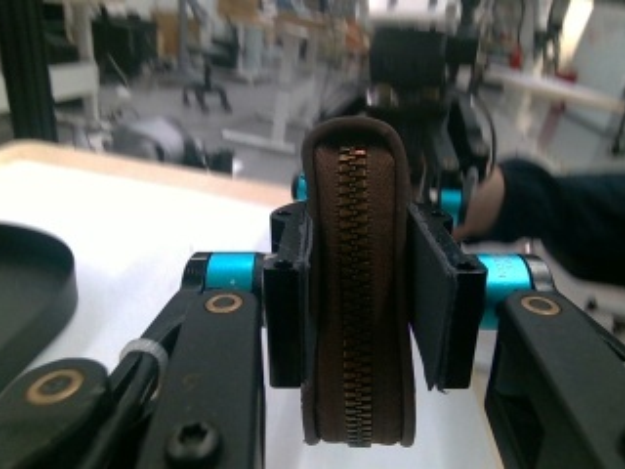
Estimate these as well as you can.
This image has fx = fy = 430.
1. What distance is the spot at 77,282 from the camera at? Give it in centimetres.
33.2 cm
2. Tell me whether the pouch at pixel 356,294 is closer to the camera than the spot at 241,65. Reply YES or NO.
YES
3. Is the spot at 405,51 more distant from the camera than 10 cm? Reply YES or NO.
YES
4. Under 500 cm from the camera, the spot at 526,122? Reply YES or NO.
YES
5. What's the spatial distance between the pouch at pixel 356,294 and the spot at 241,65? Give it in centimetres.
439.4 cm
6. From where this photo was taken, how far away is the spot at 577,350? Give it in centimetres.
6.1 cm
